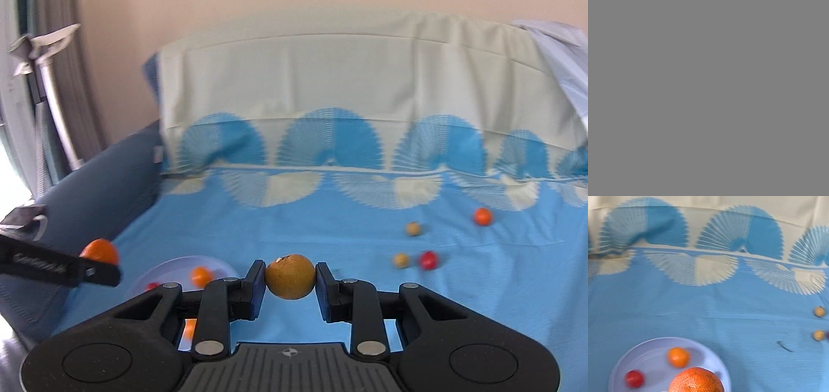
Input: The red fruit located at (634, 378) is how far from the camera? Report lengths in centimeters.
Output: 33.6 centimetres
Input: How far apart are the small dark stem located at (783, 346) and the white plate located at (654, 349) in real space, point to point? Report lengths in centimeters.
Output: 25.8 centimetres
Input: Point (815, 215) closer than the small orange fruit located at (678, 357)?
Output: no
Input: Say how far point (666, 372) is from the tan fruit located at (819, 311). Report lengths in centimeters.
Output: 39.4 centimetres
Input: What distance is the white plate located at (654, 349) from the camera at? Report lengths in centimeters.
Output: 40.0 centimetres
